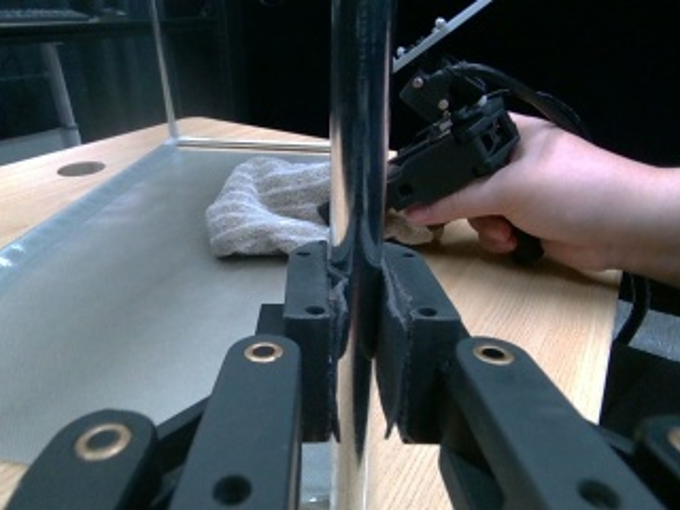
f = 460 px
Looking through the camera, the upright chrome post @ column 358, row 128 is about 81 millimetres away.
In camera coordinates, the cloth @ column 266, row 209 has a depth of 357 millimetres.
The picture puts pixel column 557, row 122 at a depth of 303 millimetres.
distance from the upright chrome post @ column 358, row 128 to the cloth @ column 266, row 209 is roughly 283 millimetres
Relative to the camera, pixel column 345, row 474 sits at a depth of 102 millimetres.
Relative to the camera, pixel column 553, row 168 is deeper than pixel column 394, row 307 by 191 millimetres.
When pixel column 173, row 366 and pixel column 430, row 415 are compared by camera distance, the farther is pixel column 173, row 366.
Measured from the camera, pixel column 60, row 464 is 50 millimetres away.
